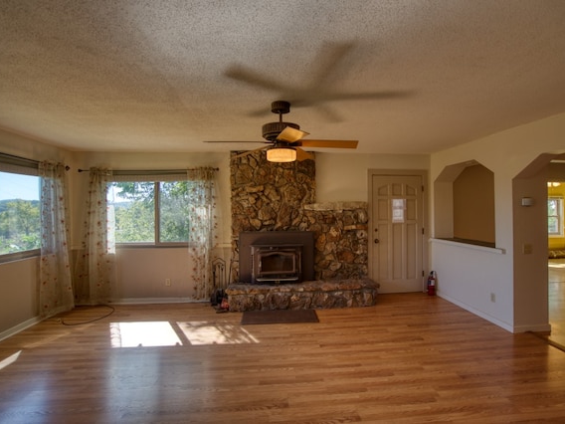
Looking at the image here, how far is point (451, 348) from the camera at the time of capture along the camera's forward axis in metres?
3.18

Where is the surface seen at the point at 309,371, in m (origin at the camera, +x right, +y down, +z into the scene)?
(0.26, 1.47, 2.80)

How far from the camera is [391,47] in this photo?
1.78 m

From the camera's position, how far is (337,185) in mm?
5271

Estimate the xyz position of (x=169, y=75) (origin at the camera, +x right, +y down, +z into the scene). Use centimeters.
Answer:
(-80, -97, 220)

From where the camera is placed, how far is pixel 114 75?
7.30 feet

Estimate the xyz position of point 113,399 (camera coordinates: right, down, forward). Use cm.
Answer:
(-132, 148, 247)

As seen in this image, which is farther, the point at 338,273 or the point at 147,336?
the point at 338,273

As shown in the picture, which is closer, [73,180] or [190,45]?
[190,45]

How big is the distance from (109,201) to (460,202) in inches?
244

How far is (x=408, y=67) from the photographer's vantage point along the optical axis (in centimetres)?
204

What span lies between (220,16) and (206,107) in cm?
142

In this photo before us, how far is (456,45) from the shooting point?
5.73 feet

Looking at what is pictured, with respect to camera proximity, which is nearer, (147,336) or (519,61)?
(519,61)

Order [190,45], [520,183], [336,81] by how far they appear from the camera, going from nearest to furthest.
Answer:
1. [190,45]
2. [336,81]
3. [520,183]

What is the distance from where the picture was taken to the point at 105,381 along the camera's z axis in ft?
8.94

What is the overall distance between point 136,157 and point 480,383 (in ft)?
17.7

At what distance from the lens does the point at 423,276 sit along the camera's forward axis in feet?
17.6

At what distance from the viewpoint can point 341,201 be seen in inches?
206

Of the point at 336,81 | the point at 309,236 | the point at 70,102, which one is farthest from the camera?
the point at 309,236

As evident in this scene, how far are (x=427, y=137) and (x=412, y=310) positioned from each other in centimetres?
249

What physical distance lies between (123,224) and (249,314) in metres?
2.61

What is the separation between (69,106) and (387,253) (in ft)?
15.9
